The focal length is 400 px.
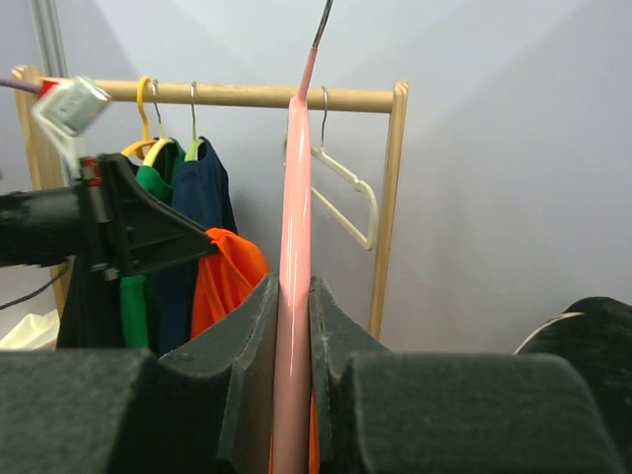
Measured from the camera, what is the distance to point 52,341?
2.746 ft

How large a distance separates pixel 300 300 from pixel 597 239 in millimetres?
669

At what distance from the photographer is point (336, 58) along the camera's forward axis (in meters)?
0.67

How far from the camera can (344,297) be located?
82.1 cm

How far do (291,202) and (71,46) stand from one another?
38.26 inches

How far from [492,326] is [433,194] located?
26.9cm

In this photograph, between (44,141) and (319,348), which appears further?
(44,141)

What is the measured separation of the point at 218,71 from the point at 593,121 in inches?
25.19

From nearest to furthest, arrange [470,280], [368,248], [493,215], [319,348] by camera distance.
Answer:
[319,348] → [368,248] → [493,215] → [470,280]

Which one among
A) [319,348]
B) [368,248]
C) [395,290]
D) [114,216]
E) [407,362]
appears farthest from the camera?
[395,290]

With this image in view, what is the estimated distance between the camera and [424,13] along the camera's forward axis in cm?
60.7

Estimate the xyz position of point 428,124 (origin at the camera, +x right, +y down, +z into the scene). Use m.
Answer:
(0.188, -0.187, 0.657)

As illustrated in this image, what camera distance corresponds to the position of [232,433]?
60 millimetres

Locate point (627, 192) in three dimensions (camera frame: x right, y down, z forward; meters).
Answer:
(0.464, -0.066, 0.586)

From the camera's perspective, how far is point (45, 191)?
0.30m

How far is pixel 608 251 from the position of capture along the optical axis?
0.62 metres

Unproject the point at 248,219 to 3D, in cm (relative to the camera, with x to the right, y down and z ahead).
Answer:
(-14.3, -3.8, 84.0)

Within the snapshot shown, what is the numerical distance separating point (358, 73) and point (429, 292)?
0.42 metres

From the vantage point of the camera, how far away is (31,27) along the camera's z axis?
0.82 meters

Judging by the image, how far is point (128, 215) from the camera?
0.32 m

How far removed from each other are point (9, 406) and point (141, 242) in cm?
32.6

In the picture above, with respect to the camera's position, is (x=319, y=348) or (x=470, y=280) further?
(x=470, y=280)

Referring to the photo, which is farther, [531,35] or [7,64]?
[7,64]
